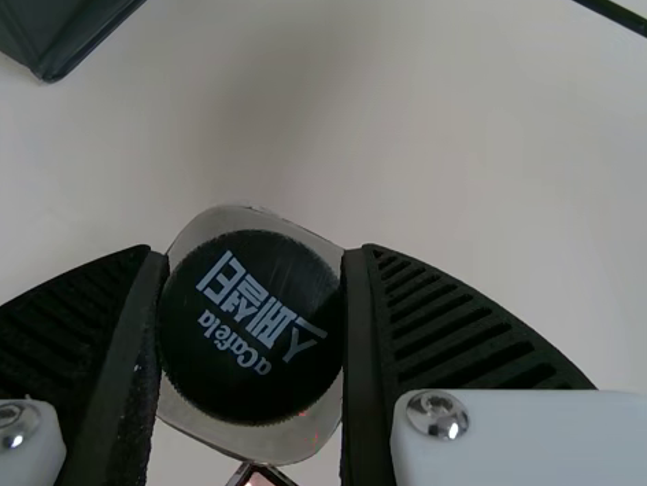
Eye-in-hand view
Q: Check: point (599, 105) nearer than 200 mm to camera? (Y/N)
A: N
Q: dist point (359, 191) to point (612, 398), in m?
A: Just about 0.266 m.
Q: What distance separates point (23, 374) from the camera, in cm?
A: Somewhere near 8.1 cm.
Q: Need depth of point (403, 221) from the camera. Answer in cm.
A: About 33.0 cm from the camera.
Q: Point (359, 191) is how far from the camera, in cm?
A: Somewhere near 33.3 cm.
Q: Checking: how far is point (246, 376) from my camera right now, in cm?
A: The camera is 10.7 cm from point (246, 376).
